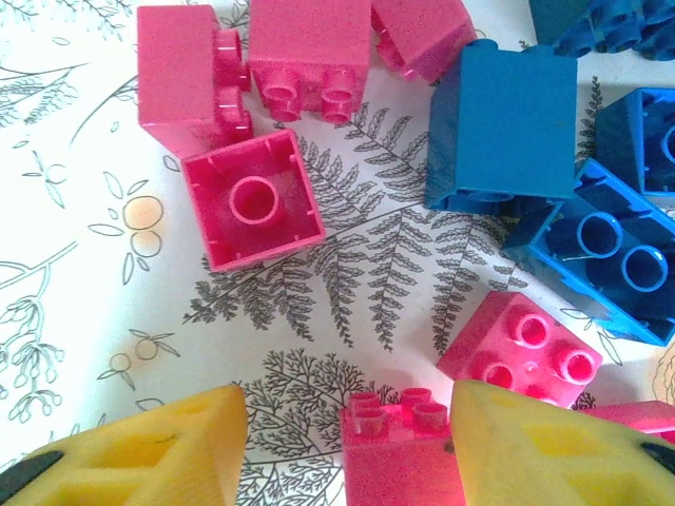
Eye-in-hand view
- distance camera the pink brick at 401,452
(a) 12.3 in
(b) 3.8 in
(c) 22.1 in
(d) 6.8 in
- (b)
- How far across, left or right, is the pink brick at 401,452 from the jaws?
- Right by 0.5 in
- How far is the pink brick at 401,452 from the tool's pointing line, up or down, in the wrist camera image?
- Down by 0.5 in
